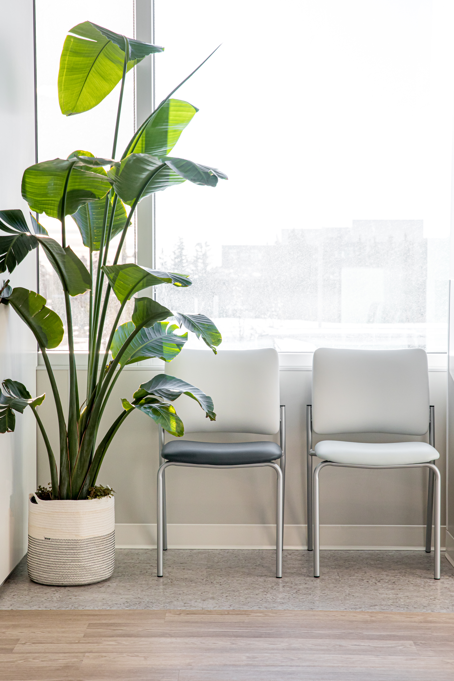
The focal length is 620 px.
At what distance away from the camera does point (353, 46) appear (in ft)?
9.44

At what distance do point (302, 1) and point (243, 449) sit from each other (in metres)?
2.08

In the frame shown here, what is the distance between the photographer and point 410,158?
292 centimetres

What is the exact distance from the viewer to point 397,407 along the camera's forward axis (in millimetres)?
2744

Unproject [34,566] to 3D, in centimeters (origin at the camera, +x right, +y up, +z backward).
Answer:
(-76, -89, -241)

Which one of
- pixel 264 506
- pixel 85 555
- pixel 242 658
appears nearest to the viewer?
pixel 242 658

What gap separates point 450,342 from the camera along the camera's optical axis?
2764mm

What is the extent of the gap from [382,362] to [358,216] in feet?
2.34

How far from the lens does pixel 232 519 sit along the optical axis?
9.40 ft

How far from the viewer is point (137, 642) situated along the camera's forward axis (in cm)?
195

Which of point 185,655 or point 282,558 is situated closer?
point 185,655

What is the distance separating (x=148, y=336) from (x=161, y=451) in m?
0.47

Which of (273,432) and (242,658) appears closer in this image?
(242,658)

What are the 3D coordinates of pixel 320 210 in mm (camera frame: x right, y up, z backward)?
(447, 620, -2946)

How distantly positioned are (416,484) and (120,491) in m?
1.37

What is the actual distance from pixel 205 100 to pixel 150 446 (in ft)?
5.41

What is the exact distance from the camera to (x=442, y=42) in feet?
9.42

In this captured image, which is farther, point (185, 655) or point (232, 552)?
point (232, 552)

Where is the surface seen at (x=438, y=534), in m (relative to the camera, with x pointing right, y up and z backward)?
(0.84, -0.77, -2.46)

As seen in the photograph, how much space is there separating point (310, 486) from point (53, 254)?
1542mm

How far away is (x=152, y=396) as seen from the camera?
2476 millimetres

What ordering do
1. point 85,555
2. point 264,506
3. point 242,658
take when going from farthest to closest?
point 264,506, point 85,555, point 242,658

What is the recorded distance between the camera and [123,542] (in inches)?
113
